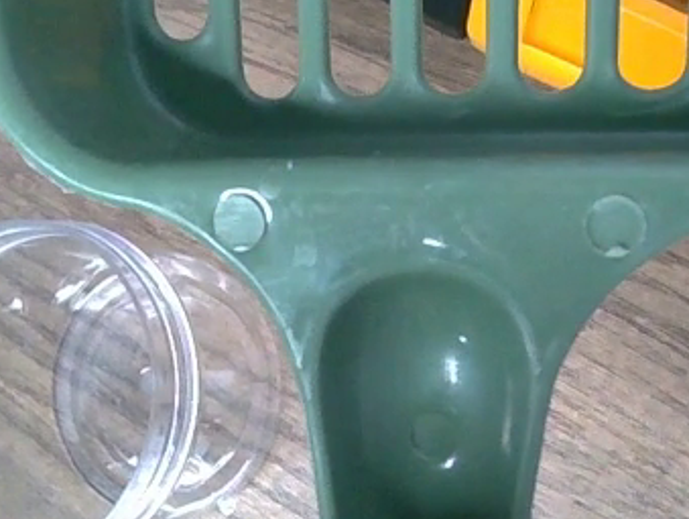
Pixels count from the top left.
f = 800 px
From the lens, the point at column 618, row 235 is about 66 mm away.
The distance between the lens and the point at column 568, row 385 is 208 mm.
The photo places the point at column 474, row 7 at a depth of 183 mm.
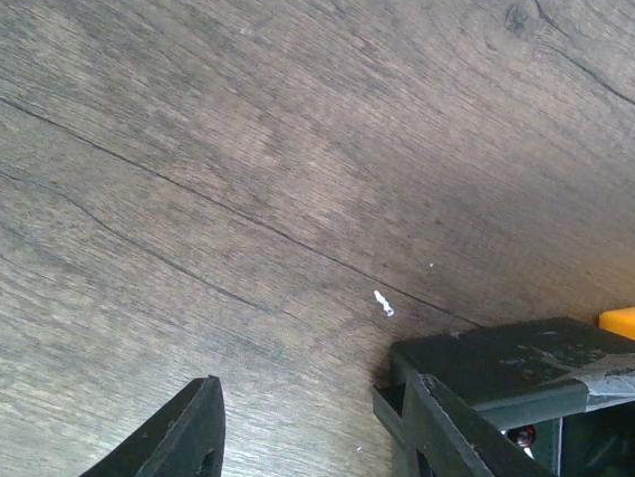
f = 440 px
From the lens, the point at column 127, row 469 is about 58 mm away.
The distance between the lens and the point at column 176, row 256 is 177 mm.
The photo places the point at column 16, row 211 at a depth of 160 mm.
